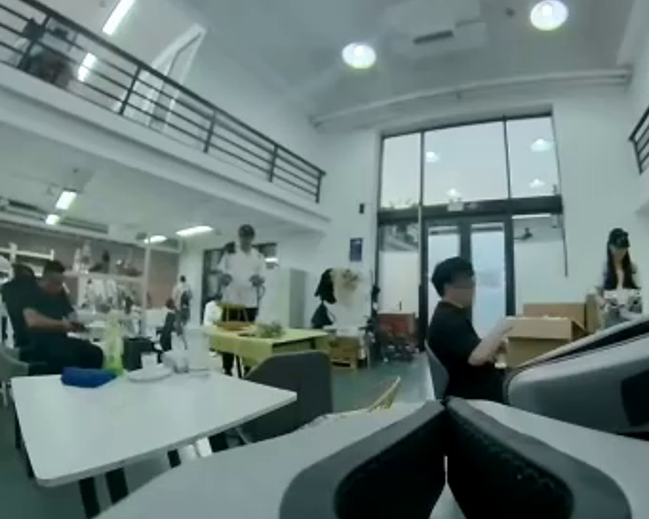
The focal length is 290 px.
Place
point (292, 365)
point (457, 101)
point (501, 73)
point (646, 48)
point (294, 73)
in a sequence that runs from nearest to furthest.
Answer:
point (292, 365), point (646, 48), point (501, 73), point (457, 101), point (294, 73)

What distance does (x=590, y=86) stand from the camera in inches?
113.83

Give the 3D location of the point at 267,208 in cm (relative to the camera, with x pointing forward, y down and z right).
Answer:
(471.7, -79.3, -90.8)

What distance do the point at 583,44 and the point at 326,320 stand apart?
20.806ft

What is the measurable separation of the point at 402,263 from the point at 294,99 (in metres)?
3.74

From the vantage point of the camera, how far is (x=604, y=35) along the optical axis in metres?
2.20

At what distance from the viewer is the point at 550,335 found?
2217 millimetres

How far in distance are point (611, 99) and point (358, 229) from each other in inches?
198.10

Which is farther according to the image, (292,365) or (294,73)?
(294,73)

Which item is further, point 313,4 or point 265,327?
point 313,4

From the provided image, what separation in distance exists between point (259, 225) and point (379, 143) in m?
2.79

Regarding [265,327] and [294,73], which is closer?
[265,327]

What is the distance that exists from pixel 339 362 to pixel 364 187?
10.383 ft

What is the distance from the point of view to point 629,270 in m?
1.29

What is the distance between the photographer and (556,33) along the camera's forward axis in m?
2.64

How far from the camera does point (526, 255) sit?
366.2 centimetres

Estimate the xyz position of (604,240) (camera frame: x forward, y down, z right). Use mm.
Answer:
(2754, -282, 3819)

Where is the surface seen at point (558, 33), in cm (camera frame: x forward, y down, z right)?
(262.3, -350.4, 308.8)

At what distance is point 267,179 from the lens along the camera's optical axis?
5.00 meters

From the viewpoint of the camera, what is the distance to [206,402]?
31.32 inches

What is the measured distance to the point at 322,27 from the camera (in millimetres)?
3990

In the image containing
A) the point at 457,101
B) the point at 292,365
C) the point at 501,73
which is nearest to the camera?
the point at 292,365

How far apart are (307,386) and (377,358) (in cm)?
335.0
